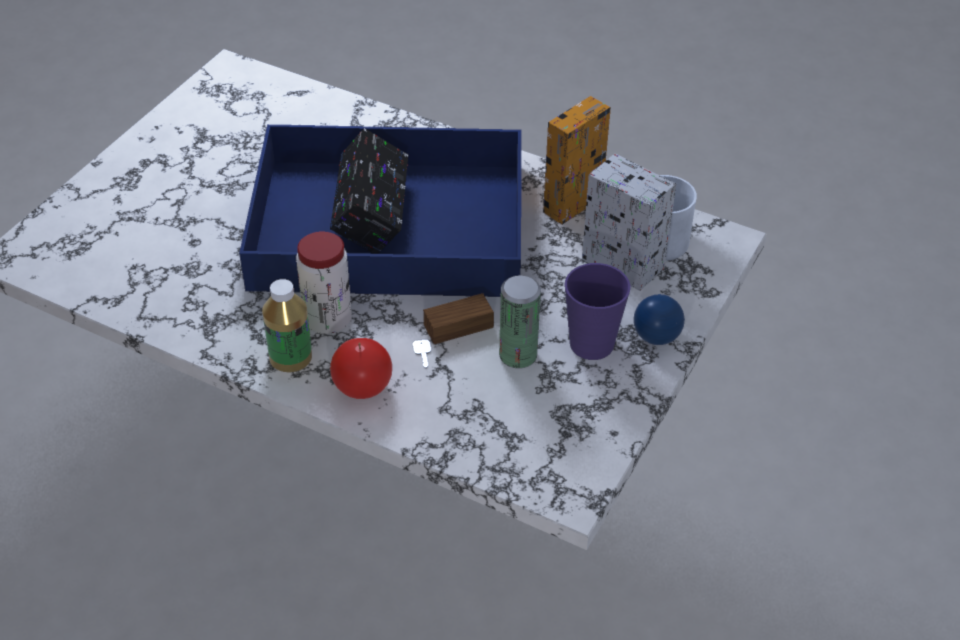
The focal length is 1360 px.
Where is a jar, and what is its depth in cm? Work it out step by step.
Location: (324, 281)
Opposite edges: (300, 285), (348, 280)
Apparent size = √((348 - 300)² + (285 - 280)²) = 48 px
Real size ≈ 6.7 cm
Depth = focal length · real size / apparent size = 1360 · 6.7 / 48 = 189.8 cm
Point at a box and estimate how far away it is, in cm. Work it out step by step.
Location: (370, 192)
Opposite edges: (336, 186), (403, 196)
Apparent size = √((403 - 336)² + (196 - 186)²) = 68 px
Real size ≈ 10.2 cm
Depth = focal length · real size / apparent size = 1360 · 10.2 / 68 = 204.0 cm
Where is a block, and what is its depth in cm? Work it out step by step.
Location: (458, 318)
Opposite edges: (425, 327), (491, 309)
Apparent size = √((491 - 425)² + (327 - 309)²) = 68 px
Real size ≈ 9.6 cm
Depth = focal length · real size / apparent size = 1360 · 9.6 / 68 = 192.0 cm
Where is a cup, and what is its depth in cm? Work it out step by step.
Location: (595, 322)
Opposite edges: (597, 263), (597, 359)
Apparent size = 359 - 263 = 96 px
Real size ≈ 13.3 cm
Depth = focal length · real size / apparent size = 1360 · 13.3 / 96 = 188.4 cm
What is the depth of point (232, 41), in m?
3.74
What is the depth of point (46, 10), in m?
3.84
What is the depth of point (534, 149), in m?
3.42
